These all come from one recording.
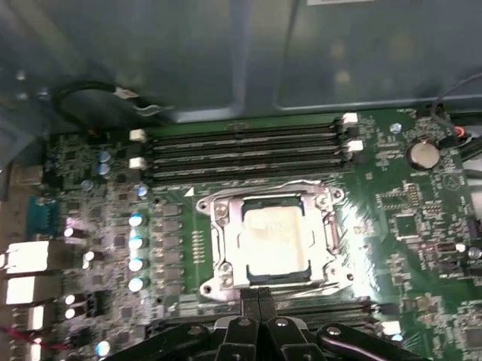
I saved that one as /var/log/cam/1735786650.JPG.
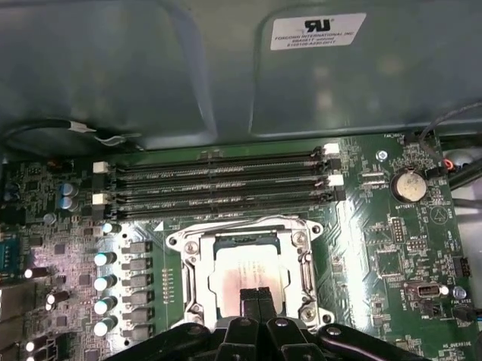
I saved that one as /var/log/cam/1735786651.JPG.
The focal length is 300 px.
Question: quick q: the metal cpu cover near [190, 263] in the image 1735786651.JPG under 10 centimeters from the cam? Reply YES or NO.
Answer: NO.

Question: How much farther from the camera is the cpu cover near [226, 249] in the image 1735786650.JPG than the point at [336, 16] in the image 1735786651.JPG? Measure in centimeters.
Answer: 10.1 centimeters.

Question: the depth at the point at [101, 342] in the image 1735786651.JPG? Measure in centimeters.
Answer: 18.5 centimeters.

